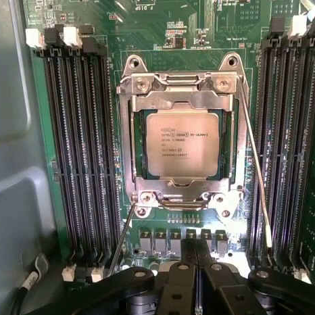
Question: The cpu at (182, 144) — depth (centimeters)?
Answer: 15.8 cm

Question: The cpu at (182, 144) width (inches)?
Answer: 1.7 in

